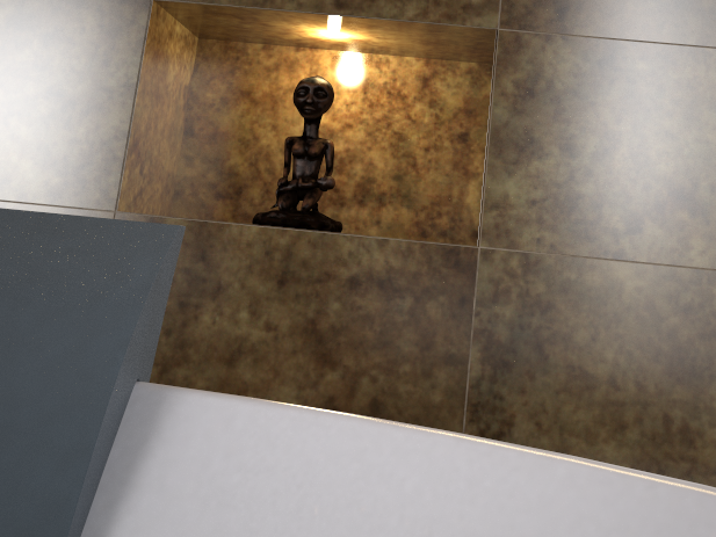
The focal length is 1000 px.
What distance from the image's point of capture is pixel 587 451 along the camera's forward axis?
5.22ft

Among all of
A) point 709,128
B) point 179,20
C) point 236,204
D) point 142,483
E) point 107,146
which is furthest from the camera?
point 236,204

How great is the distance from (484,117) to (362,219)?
0.30 meters

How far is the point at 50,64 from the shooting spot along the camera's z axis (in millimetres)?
1693

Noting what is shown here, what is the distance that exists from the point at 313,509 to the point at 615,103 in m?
1.06

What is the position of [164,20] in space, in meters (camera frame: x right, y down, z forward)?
(-0.34, -0.43, 1.75)

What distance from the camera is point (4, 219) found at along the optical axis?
0.90 metres

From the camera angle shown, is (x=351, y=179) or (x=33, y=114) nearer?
(x=33, y=114)

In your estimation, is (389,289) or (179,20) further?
(179,20)

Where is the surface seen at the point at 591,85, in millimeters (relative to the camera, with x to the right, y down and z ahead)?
(378, -290, 1592)

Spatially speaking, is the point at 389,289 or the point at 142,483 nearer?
the point at 142,483

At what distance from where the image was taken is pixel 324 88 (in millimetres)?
1705

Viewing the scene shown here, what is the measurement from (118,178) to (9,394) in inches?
36.7

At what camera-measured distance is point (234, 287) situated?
1.66m

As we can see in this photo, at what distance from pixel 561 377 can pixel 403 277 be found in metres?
0.29

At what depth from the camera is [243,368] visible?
65.1 inches

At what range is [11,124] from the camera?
1700mm

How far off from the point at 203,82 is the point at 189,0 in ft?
1.00

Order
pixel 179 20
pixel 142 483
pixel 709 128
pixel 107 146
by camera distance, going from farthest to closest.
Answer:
1. pixel 179 20
2. pixel 107 146
3. pixel 709 128
4. pixel 142 483

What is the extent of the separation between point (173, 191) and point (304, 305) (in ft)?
1.51

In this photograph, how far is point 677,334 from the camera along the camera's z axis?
5.17 ft

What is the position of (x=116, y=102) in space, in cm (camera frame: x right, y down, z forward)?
(-40, -27, 168)

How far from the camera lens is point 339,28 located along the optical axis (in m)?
1.73
